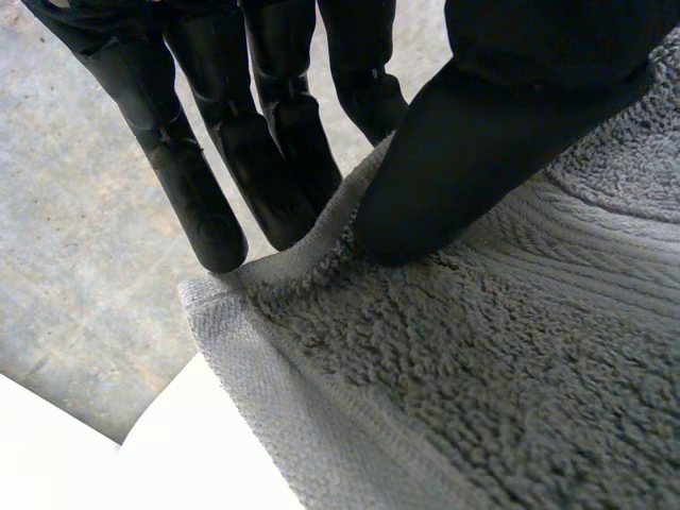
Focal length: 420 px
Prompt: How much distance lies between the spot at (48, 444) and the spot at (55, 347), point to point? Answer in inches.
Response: 4.6 inches.

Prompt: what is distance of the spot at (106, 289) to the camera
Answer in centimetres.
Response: 51.7 centimetres.

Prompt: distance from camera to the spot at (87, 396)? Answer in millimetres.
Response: 529 millimetres.

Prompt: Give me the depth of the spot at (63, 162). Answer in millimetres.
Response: 481 millimetres.

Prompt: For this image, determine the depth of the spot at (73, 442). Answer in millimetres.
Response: 477 millimetres.

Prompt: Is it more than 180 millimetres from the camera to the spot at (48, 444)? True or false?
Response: True.

